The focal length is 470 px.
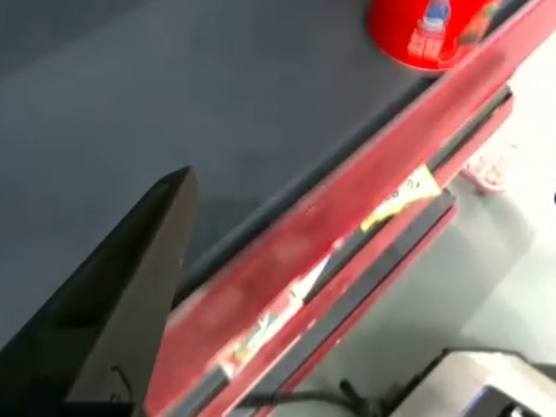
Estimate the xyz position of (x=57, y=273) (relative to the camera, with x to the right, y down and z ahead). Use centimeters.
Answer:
(-8.9, 2.7, 20.6)

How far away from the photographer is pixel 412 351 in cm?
107.7

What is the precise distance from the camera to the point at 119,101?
0.791 ft

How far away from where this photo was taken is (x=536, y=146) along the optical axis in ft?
4.212

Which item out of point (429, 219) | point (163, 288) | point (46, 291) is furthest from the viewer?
point (429, 219)

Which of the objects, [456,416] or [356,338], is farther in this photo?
[356,338]

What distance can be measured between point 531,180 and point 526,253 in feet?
0.714

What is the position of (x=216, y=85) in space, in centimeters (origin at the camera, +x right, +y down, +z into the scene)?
(-3.1, -6.2, 24.4)

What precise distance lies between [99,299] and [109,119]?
16.4 cm

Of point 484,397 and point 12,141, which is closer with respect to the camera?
point 12,141

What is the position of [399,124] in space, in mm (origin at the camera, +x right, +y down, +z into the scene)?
(63, -44, 236)

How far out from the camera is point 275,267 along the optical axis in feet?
0.730

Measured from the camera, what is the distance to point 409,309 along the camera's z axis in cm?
110.7

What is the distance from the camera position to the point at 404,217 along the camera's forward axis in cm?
66.6

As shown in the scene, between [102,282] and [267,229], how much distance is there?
0.123 metres

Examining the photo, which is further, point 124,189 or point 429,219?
point 429,219

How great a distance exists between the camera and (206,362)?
0.729 feet

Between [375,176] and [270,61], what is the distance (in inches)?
3.24

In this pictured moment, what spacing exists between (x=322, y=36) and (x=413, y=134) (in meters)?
0.074

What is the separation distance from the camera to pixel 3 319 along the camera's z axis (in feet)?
0.654

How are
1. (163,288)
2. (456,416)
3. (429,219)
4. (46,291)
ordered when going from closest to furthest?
(163,288)
(46,291)
(456,416)
(429,219)

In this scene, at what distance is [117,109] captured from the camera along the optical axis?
9.41 inches

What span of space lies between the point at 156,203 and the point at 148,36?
6.77 inches
